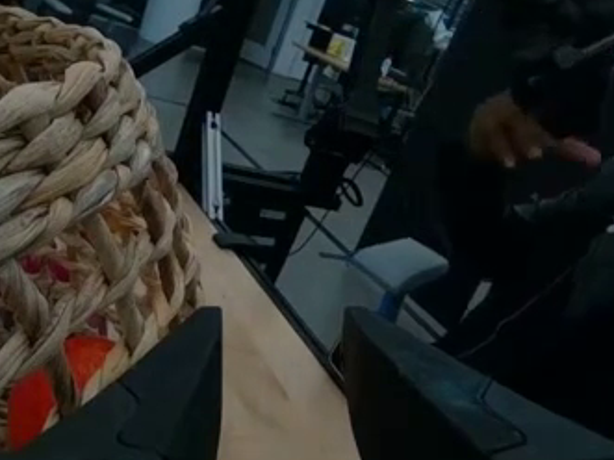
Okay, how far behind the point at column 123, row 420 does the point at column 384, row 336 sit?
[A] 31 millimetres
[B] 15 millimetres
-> A
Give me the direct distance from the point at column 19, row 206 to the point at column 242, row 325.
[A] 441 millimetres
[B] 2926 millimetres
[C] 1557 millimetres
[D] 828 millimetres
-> A
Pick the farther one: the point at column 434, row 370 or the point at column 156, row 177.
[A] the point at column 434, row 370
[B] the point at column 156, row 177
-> B
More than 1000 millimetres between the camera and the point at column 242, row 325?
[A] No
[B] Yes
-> A
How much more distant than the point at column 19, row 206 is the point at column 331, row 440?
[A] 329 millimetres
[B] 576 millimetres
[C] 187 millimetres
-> A
